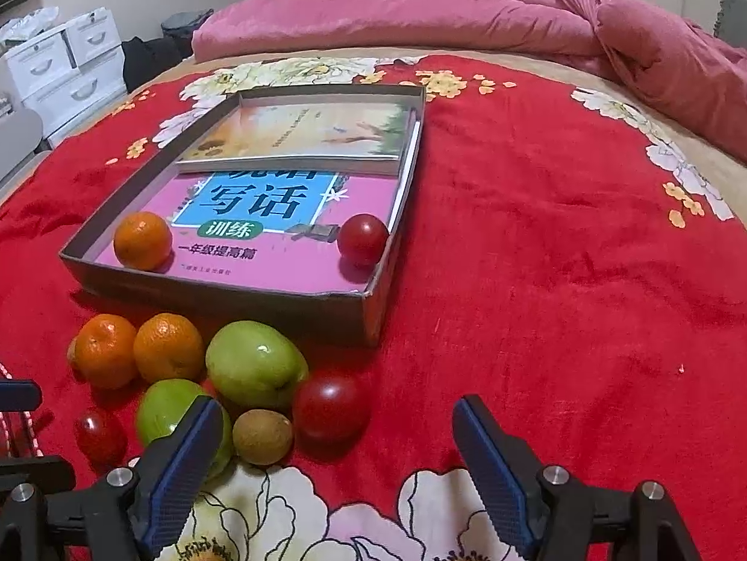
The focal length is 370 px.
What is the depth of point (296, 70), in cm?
47.9
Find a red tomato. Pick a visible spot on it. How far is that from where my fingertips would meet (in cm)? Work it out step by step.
Where the fingertips would meet: at (342, 403), depth: about 12.9 cm
Red tomato: at (361, 240), depth: about 19.1 cm
Ahead = object depth - fingertip depth = 19.1 - 12.9 = 6.2 cm
Right of the fingertips: about 1.0 cm
Down from the fingertips: about -6.8 cm
Total distance = sqrt(ahead^2 + right^2 + down^2) = sqrt(6.2^2 + 1.0^2 + (-6.8)^2) = 9.3 cm
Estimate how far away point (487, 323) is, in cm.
17.2
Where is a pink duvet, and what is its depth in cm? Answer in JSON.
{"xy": [344, 16], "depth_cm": 59.5}
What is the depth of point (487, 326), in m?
0.17
